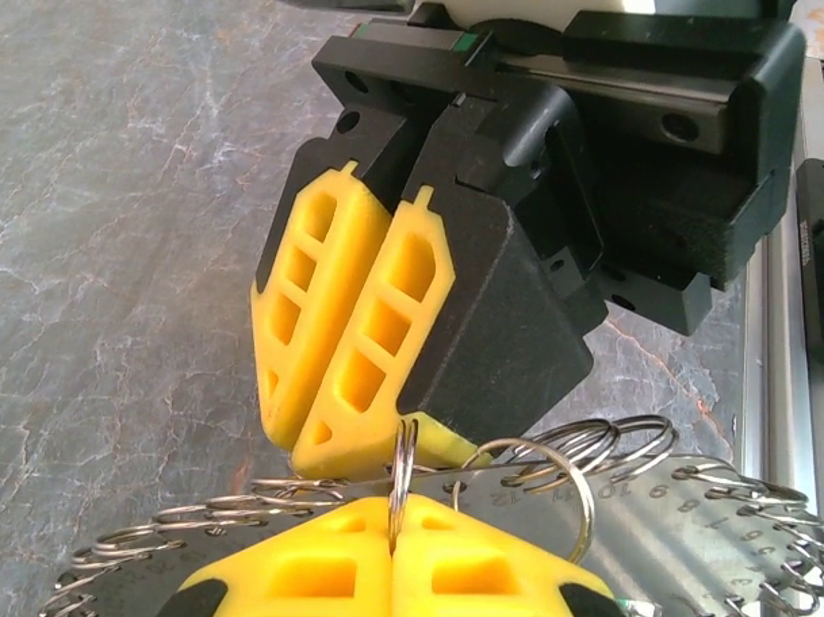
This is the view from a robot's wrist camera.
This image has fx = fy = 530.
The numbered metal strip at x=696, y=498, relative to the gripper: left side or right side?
Right

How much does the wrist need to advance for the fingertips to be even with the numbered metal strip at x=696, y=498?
About 0.018 m

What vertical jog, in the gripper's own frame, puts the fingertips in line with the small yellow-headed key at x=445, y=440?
Up: 0.011 m

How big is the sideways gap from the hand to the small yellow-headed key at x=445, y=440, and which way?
Right: 0.010 m

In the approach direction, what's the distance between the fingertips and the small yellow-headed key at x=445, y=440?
About 0.009 m

